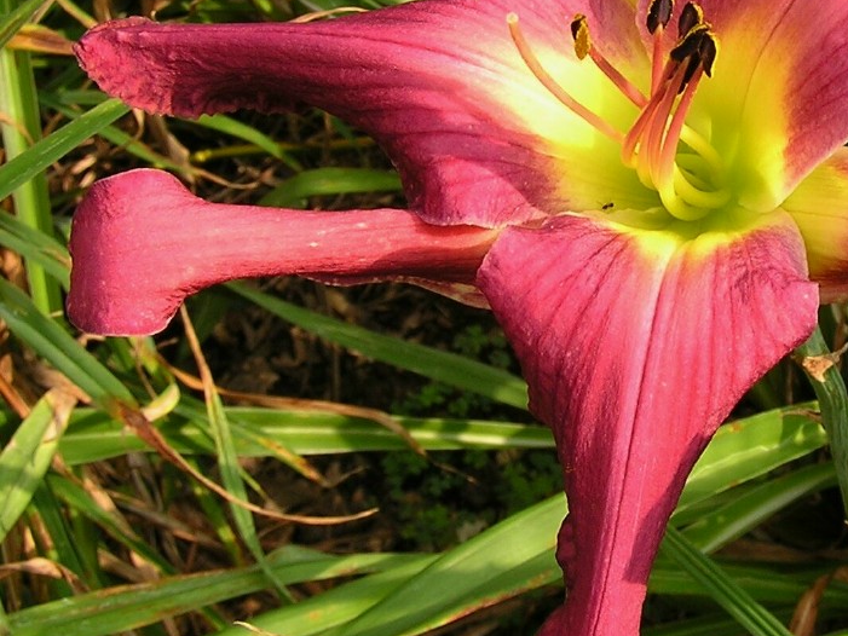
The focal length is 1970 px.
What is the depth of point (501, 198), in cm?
31.4
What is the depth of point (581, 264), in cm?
30.2
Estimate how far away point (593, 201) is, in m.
0.33
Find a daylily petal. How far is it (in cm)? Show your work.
Position in the image: (419, 85)
Edge pixels: (78, 51), (632, 110)
Size in the image = √((632 − 78)² + (110 − 51)²) = 557 px
Physical size ≈ 9.0 cm
Distance from the camera = focal length × physical size ÷ size in the image = 1970 × 9.0 ÷ 557 = 31.8 cm
